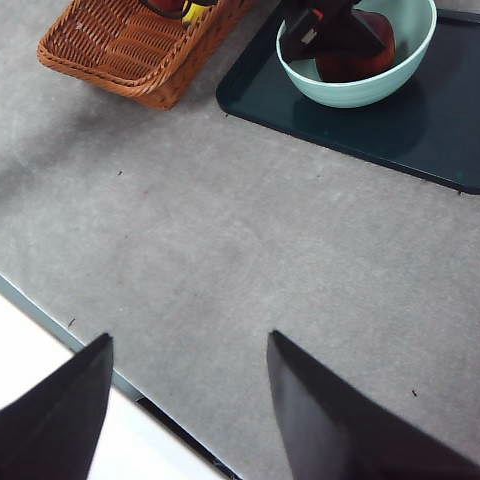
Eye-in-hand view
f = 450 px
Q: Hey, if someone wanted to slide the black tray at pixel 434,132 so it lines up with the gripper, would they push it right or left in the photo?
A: Left.
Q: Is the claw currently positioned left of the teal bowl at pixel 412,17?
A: Yes.
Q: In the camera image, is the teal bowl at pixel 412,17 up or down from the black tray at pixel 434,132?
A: Up.
